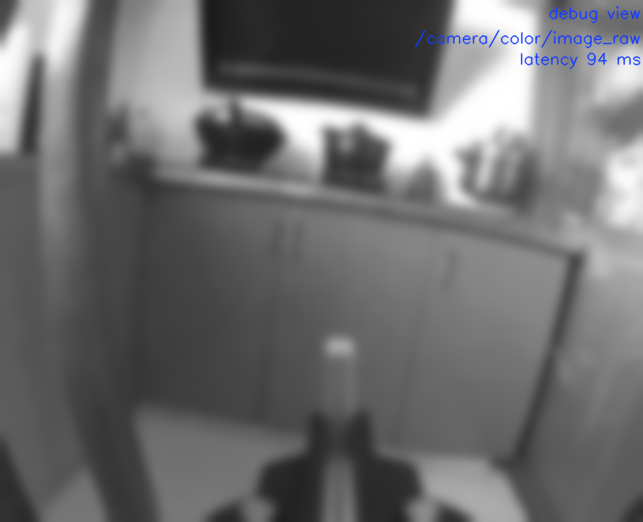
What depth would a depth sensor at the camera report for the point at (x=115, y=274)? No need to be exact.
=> ~1.1 m
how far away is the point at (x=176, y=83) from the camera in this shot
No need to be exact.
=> ~1.6 m
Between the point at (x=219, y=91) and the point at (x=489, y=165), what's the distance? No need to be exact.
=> ~1.0 m
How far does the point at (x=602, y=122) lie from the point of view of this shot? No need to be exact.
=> ~1.1 m
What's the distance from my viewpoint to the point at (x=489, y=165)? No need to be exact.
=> ~1.5 m
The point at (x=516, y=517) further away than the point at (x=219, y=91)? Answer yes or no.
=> No
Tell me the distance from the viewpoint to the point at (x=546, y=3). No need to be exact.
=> ~1.4 m
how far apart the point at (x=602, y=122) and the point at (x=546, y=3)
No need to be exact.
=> ~0.7 m
